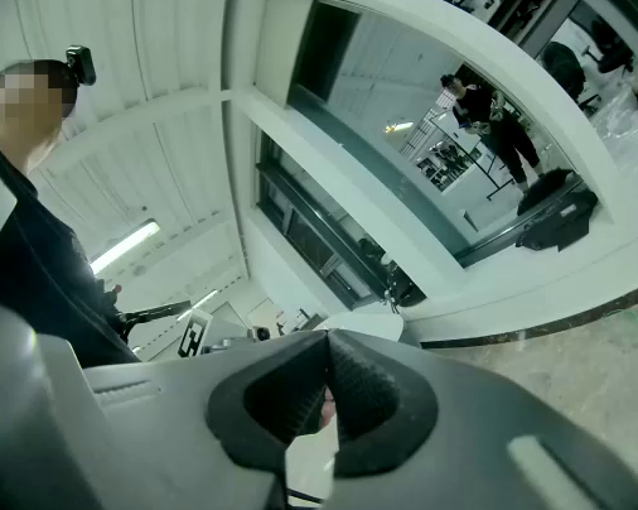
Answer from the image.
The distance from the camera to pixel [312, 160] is 105.9 cm.
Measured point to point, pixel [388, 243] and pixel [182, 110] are 177.2 cm apart.
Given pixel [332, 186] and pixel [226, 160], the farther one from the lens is pixel [226, 160].
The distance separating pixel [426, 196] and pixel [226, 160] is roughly 195.8 cm.
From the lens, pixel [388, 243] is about 100.0 cm away.
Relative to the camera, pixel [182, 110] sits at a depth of 106.5 cm.
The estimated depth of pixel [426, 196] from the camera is 109.2 cm.
